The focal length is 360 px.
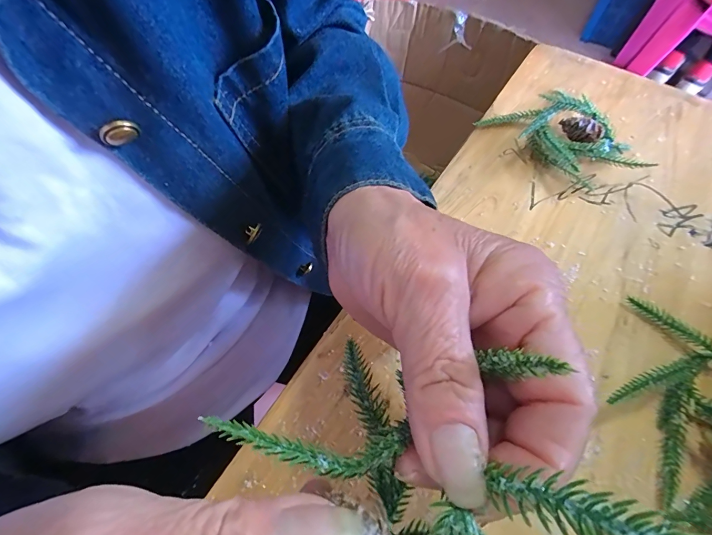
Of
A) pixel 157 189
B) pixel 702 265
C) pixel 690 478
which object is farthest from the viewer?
pixel 702 265

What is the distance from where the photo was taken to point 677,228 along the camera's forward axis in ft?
0.977

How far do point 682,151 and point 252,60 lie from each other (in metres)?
0.389

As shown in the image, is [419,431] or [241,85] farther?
[241,85]

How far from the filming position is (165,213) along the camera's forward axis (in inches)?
6.95

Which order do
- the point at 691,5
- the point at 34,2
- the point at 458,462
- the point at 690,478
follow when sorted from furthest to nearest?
the point at 691,5 > the point at 690,478 > the point at 34,2 > the point at 458,462

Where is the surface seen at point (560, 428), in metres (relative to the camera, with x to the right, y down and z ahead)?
(0.054, 0.042, 0.096)

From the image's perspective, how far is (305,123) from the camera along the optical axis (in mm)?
209

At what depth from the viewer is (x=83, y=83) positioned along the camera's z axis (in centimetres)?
13.5

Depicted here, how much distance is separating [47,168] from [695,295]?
15.70 inches

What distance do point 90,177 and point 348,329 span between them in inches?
6.70

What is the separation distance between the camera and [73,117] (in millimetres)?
139

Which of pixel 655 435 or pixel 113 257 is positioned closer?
pixel 113 257

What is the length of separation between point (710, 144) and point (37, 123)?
1.647 feet

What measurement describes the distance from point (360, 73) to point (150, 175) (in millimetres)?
135

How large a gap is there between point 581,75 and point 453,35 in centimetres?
66.4

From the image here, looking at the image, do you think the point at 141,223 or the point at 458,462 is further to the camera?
the point at 141,223

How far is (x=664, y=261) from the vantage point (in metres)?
0.285

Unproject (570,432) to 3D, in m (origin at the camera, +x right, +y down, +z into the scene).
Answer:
(0.056, 0.043, 0.094)

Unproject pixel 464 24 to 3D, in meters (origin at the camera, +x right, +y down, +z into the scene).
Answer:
(0.263, -0.590, 0.881)

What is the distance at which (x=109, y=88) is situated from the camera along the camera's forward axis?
141mm

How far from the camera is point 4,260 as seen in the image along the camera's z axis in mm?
146

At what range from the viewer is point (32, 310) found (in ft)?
0.515
